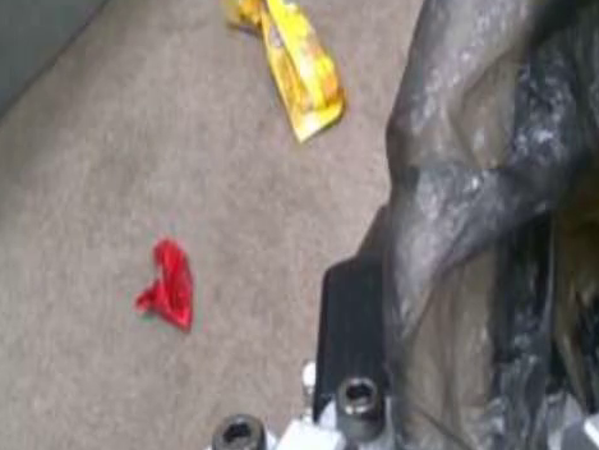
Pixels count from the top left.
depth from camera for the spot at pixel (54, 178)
about 63.8 centimeters

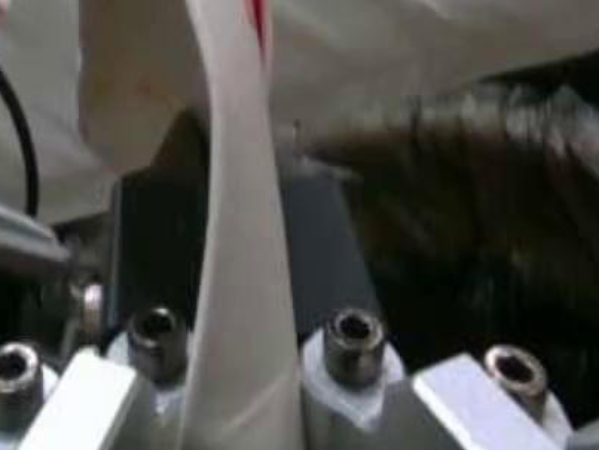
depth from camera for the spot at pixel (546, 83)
about 75.4 centimeters

